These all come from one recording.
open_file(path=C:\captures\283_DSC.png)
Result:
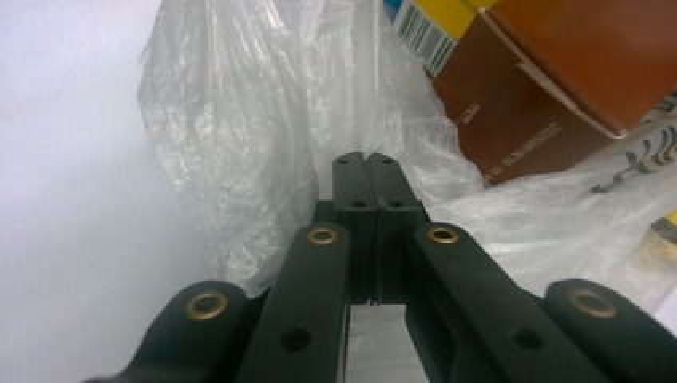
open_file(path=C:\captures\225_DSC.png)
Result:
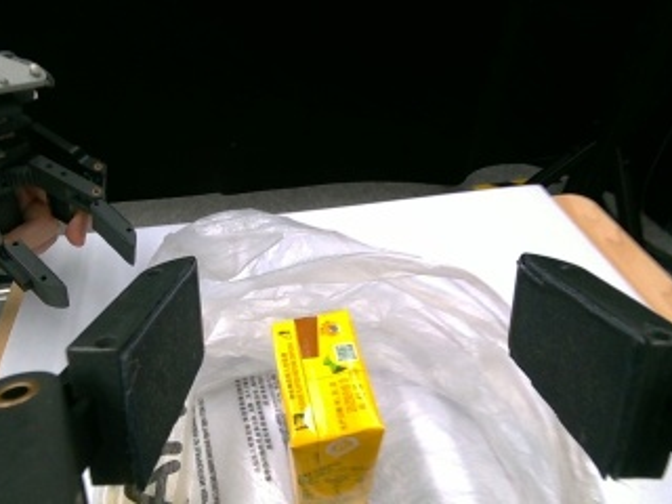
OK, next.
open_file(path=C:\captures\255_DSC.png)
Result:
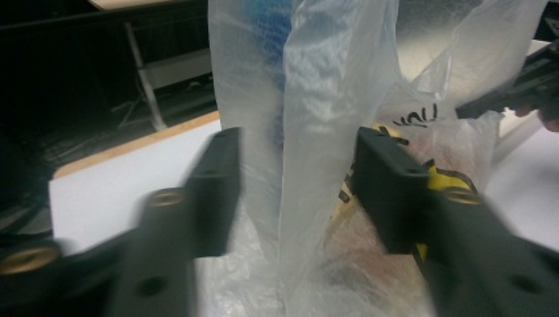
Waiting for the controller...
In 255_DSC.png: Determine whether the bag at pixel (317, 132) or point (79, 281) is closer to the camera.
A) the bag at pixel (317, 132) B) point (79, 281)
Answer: B) point (79, 281)
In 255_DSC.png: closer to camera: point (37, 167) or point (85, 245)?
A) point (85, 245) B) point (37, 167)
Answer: A) point (85, 245)
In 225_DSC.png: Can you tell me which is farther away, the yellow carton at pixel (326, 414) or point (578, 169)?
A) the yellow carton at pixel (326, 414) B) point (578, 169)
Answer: B) point (578, 169)
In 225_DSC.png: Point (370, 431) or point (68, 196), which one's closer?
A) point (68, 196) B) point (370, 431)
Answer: B) point (370, 431)
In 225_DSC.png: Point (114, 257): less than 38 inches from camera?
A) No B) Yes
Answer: B) Yes
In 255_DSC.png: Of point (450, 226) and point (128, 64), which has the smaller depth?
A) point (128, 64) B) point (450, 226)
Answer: B) point (450, 226)
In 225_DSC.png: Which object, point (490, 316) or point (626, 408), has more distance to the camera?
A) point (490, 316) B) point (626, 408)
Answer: A) point (490, 316)
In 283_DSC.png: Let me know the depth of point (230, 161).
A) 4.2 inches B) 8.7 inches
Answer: A) 4.2 inches
